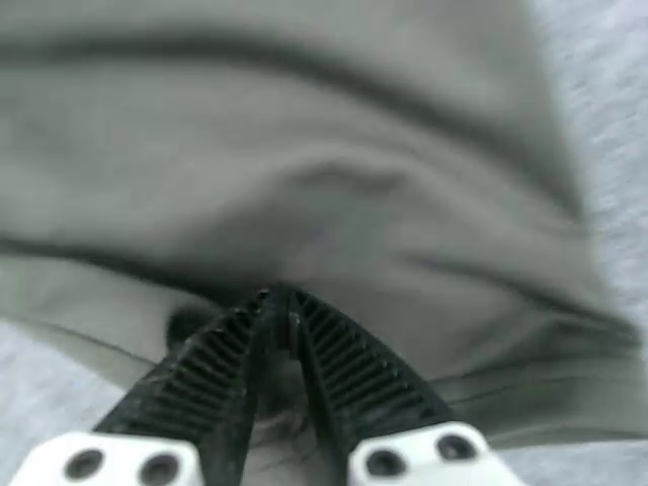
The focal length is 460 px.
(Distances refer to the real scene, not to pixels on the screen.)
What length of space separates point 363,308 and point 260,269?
0.114ft

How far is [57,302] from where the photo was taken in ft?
0.494

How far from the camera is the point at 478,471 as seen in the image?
7.2cm

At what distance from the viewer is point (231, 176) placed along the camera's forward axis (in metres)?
0.131

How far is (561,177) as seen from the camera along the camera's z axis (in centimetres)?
12.7

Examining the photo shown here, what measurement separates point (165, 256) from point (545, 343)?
12.3 centimetres

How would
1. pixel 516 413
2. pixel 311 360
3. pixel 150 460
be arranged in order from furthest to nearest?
pixel 516 413, pixel 311 360, pixel 150 460

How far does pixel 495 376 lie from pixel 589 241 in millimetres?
52

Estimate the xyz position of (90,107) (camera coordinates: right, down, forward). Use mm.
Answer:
(-64, -36, 129)

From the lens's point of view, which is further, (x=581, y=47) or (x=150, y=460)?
(x=581, y=47)

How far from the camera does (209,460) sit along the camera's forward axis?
7.7 centimetres

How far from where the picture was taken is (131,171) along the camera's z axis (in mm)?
134

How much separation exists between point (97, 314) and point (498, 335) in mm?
130

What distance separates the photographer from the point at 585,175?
128 mm

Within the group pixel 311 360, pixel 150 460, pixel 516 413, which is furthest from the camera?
pixel 516 413

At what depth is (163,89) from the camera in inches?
4.96

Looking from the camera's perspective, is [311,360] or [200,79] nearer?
[311,360]

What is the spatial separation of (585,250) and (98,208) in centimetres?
14.4

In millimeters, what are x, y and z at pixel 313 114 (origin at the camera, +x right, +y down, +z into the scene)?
(-1, -33, 126)

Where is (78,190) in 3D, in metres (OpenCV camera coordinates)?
(-0.071, -0.014, 0.137)

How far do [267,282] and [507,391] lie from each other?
3.36 inches

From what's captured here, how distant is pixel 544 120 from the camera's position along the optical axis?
0.120 m

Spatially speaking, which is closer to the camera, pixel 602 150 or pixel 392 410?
pixel 392 410
